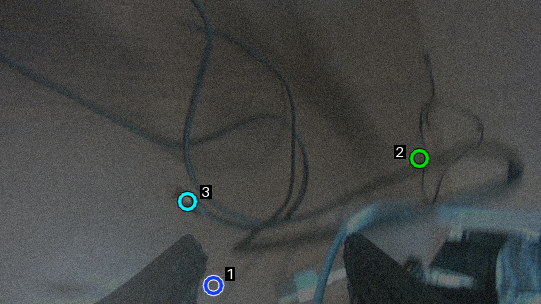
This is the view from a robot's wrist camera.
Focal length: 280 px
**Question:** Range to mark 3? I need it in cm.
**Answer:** about 27.0 cm

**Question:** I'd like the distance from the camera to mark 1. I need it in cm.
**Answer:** about 28.6 cm

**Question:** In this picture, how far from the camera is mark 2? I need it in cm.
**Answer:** about 68.6 cm

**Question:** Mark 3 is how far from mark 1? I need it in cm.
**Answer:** about 9.6 cm

